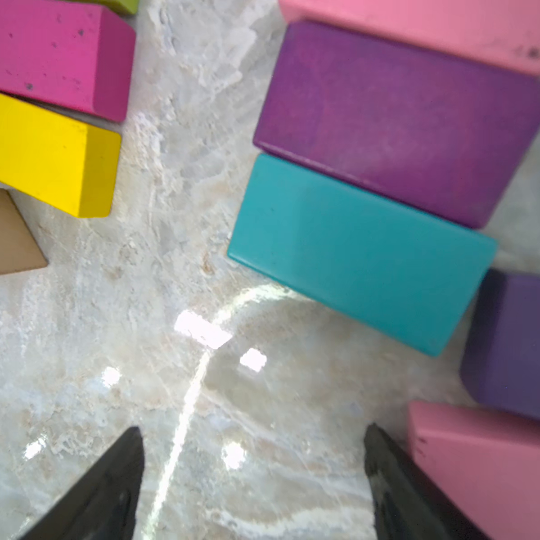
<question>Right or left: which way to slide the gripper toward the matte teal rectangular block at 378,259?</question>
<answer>right</answer>
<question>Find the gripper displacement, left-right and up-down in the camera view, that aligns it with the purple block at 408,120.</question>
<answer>right by 34 millimeters, up by 85 millimeters</answer>
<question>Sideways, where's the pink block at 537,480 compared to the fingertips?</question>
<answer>right by 65 millimeters</answer>
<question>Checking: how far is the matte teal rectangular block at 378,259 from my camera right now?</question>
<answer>76 millimeters</answer>
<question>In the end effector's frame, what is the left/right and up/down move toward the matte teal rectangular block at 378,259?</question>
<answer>right by 29 millimeters, up by 56 millimeters</answer>
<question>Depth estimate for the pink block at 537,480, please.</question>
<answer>71 millimeters</answer>
